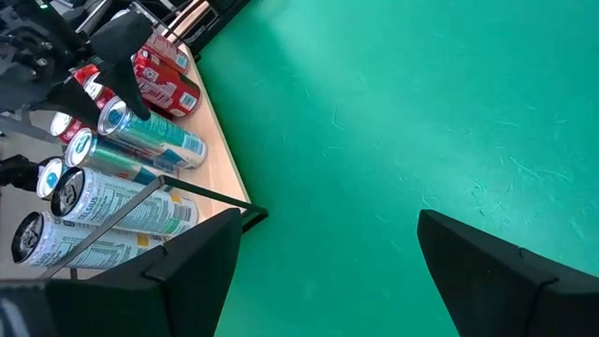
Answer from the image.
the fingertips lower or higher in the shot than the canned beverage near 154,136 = Lower
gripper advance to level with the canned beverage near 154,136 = 11 inches
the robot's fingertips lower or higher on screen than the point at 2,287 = Higher
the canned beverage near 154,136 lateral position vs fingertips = 8 inches to the left
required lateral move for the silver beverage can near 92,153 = Left
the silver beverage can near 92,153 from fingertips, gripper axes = 10 inches to the left, 2 inches down, 10 inches forward
